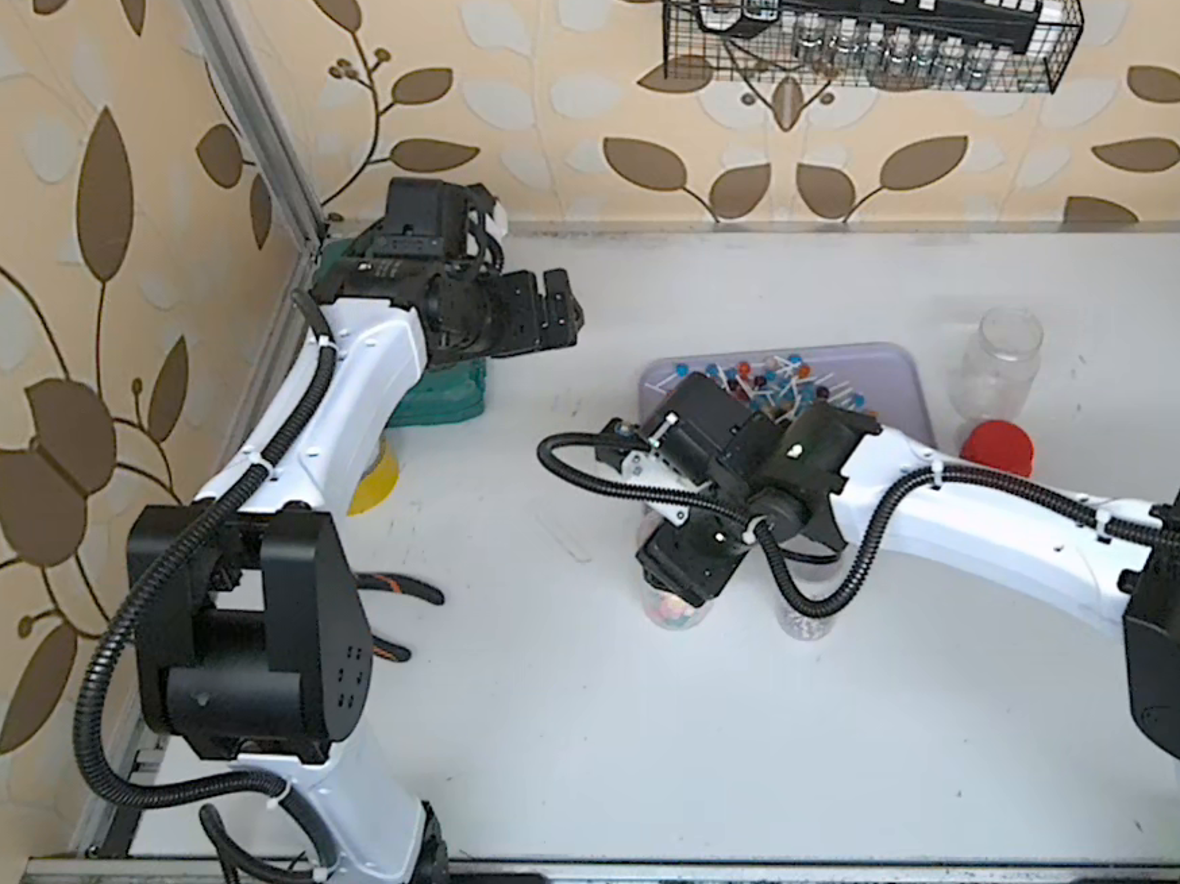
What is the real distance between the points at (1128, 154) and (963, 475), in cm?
75.3
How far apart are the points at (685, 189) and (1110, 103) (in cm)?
50.2
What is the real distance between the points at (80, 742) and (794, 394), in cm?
73.0
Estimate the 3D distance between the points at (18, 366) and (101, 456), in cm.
14.3
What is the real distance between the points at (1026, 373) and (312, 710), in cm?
73.4
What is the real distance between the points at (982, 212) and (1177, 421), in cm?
34.8
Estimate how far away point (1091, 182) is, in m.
1.203
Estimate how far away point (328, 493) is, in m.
0.512
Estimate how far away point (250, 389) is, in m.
1.138
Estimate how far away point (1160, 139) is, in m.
1.158
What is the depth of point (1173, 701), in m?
0.488
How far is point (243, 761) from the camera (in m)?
0.519
